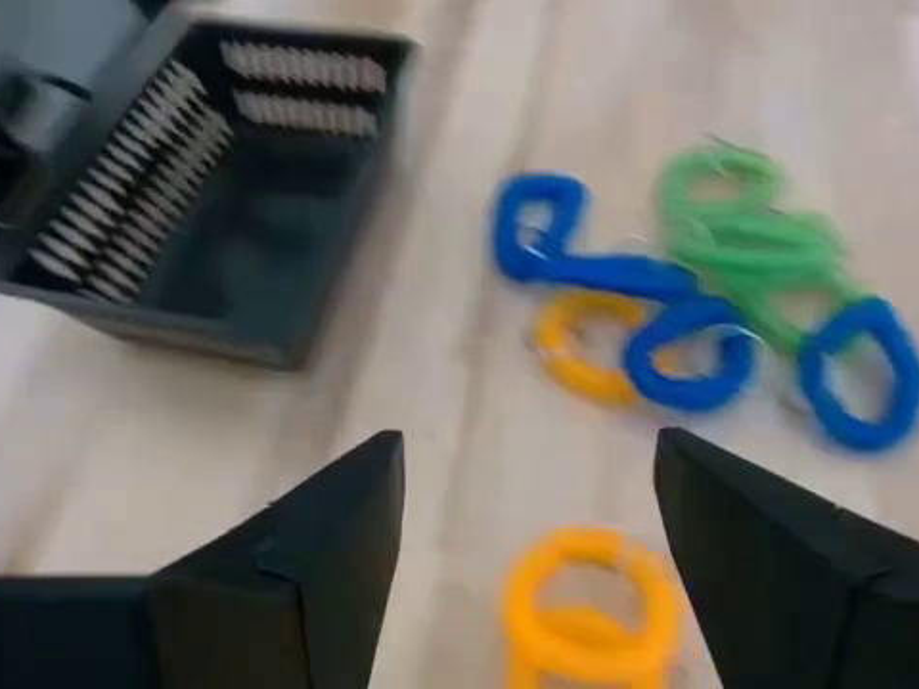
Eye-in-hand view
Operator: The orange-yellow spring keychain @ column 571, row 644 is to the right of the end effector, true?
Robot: yes
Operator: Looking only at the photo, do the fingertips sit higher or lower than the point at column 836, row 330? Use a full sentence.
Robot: The fingertips are lower in the photo.
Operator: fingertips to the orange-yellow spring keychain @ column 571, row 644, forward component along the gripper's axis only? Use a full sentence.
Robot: The forward distance from the fingertips along the tool axis to the orange-yellow spring keychain @ column 571, row 644 is 2.0 in.
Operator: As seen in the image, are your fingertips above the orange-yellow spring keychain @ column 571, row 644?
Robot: Yes.
